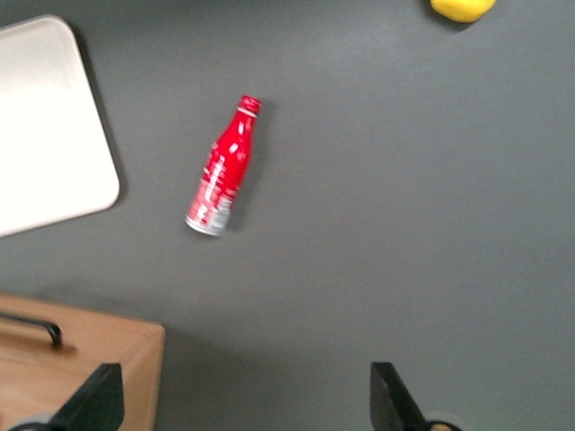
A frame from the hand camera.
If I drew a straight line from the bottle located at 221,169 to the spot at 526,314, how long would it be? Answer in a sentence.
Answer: They're about 46.6 centimeters apart.
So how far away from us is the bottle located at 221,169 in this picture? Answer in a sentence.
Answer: It's 53.6 centimeters away.
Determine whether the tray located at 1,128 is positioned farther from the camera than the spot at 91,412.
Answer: Yes.
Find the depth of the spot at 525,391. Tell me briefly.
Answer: Looks like 61.2 centimeters.
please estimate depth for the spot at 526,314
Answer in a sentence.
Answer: That's 59.6 centimeters.
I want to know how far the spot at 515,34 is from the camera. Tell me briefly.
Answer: Depth: 54.7 centimeters.
